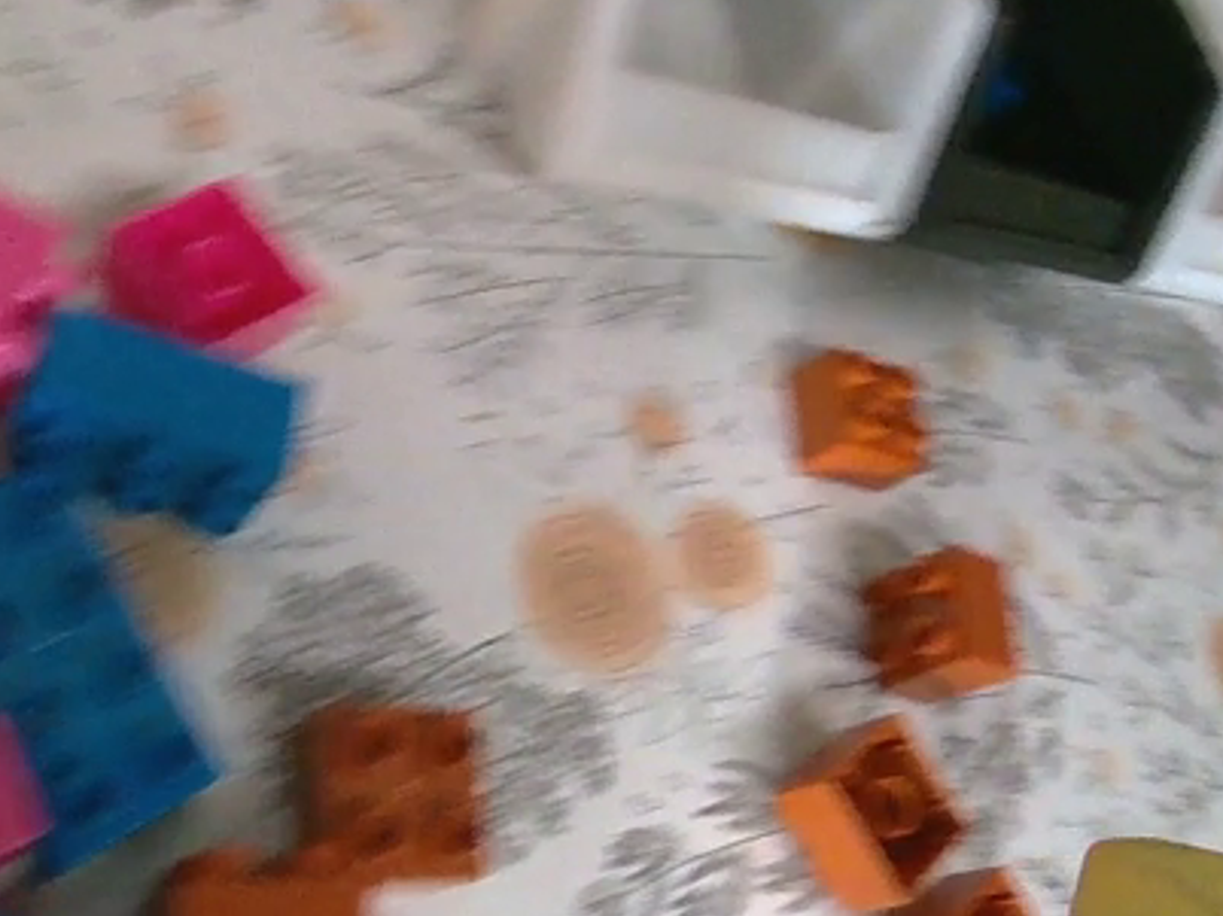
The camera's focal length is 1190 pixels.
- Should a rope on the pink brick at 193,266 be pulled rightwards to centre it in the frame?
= yes
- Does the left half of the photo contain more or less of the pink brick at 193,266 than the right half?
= more
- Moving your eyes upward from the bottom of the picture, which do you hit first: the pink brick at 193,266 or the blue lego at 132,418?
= the blue lego
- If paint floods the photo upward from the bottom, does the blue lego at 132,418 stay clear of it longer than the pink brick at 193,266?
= no
